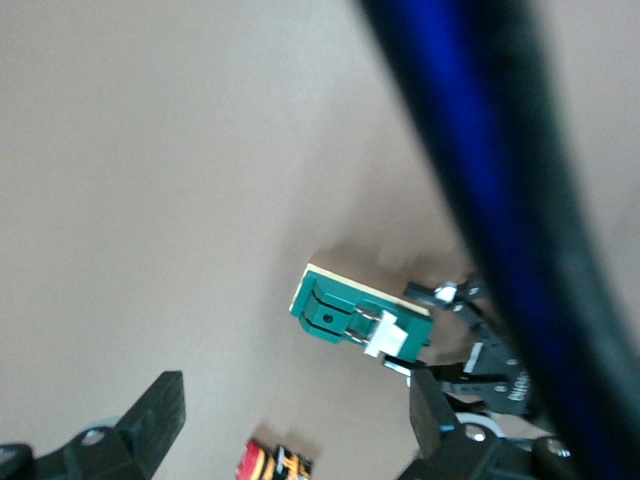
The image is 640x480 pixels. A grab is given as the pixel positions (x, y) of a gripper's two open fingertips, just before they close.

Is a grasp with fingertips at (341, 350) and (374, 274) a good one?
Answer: Yes

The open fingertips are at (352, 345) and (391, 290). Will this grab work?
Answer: Yes

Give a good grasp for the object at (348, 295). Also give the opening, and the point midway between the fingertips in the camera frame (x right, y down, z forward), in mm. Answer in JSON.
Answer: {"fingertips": [[349, 348], [382, 284]], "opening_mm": 70, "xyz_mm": [39, 68, 346]}

